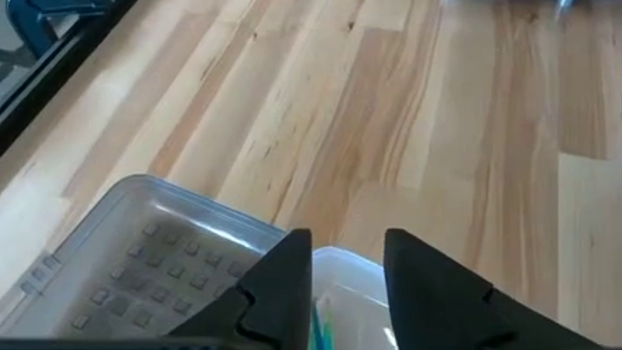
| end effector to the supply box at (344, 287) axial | 5 inches |
